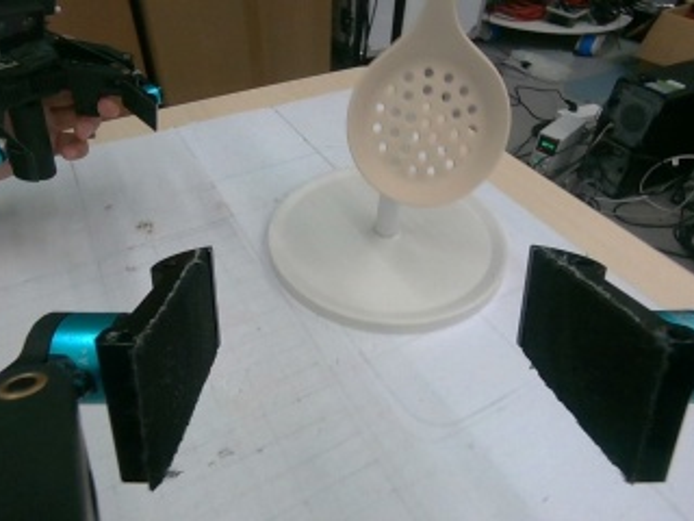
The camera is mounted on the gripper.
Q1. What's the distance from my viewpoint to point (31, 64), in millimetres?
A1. It's roughly 319 millimetres from the lens.

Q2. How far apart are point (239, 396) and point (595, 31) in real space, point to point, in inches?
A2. Around 115.6 inches, point to point.

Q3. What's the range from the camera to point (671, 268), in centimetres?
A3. Around 41.3 centimetres.

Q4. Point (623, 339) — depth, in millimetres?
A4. 78 millimetres.

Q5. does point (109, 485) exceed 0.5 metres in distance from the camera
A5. no

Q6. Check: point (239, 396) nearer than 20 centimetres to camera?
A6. no

